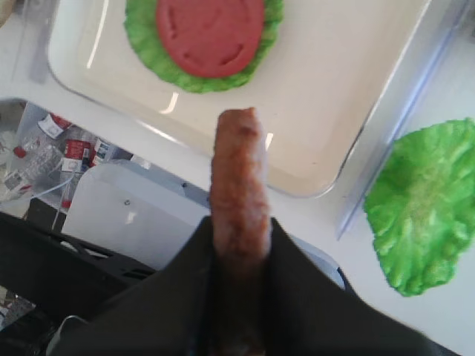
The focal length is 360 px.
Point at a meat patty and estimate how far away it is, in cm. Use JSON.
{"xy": [239, 185], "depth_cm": 9.1}
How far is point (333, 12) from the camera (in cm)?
26.6
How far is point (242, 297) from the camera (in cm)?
9.0
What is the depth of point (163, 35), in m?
0.27
